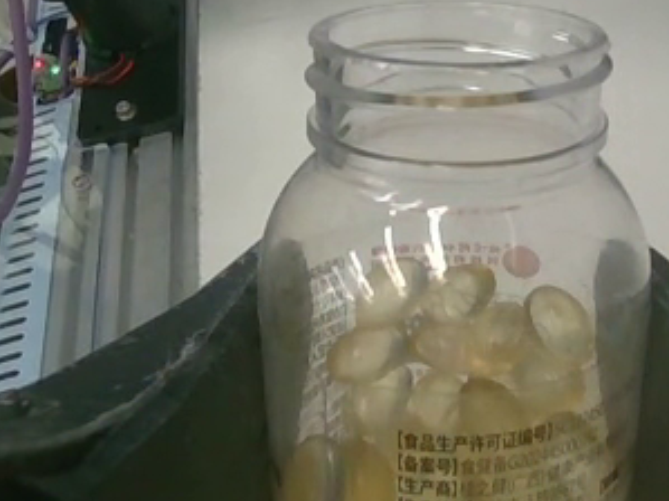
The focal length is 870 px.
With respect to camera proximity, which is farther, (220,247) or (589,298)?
(220,247)

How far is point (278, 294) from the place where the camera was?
109 mm

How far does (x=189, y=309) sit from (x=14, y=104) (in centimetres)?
59.1

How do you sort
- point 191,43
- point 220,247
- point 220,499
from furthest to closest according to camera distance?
point 191,43 > point 220,247 > point 220,499

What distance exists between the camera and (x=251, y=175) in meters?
0.54

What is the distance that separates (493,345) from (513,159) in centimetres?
2.0

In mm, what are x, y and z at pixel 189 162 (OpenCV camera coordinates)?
(-90, -57, 567)

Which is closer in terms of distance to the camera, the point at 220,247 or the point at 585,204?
the point at 585,204

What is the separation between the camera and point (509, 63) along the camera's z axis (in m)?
0.09

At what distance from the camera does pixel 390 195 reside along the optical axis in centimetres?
9.5

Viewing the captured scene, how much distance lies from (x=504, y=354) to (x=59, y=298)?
47.5 cm

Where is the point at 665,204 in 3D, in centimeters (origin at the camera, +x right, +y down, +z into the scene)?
(18.1, -2.4, 45.7)

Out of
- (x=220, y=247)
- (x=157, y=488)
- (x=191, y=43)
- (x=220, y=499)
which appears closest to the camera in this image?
(x=157, y=488)

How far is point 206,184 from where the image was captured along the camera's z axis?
54.9 cm

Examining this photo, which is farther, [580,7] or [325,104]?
[580,7]

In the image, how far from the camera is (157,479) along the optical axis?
0.08 metres

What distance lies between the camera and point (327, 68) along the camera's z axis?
0.312ft

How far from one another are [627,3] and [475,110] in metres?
0.51

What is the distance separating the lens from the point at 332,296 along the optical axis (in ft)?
0.33

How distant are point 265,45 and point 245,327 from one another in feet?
1.71

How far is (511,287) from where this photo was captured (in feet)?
0.31

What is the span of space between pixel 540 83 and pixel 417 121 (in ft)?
0.04

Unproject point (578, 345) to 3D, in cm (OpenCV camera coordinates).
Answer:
(2.7, 1.1, 9.7)
